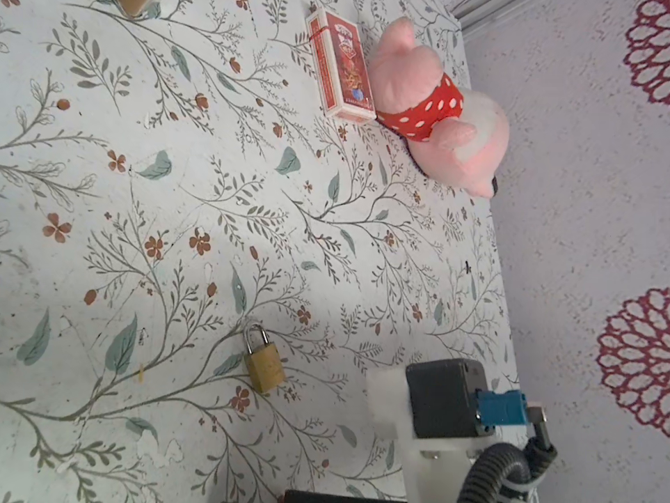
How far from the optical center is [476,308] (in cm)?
63.2

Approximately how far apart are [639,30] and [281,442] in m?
0.714

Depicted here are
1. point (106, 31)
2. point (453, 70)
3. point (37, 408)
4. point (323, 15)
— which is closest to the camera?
point (37, 408)

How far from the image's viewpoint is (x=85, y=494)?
7.51 inches

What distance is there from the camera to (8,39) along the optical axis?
0.208 m

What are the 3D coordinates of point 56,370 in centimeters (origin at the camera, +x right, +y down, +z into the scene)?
(-13.0, 5.2, 19.2)

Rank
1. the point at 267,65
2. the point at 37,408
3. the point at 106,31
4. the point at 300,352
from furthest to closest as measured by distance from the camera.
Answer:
1. the point at 267,65
2. the point at 300,352
3. the point at 106,31
4. the point at 37,408

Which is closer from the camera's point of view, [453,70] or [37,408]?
[37,408]

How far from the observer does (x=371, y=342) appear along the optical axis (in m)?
0.420

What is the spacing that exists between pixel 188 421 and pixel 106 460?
5.2 centimetres

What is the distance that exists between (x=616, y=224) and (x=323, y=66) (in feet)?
1.570

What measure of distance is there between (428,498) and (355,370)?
0.191 metres

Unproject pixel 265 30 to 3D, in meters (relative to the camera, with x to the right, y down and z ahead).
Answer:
(-0.061, -0.169, 0.393)

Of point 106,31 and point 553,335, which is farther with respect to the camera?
point 553,335

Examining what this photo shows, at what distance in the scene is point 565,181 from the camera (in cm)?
76.4

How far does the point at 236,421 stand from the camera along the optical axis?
10.88 inches

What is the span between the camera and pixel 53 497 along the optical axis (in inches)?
7.04

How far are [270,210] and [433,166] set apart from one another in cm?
25.4

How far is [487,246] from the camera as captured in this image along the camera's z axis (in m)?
0.710

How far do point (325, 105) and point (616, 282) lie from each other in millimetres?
480

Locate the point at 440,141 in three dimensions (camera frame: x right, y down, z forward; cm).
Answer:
(9.6, -10.0, 51.5)

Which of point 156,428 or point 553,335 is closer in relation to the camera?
point 156,428

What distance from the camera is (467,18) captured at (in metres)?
0.854
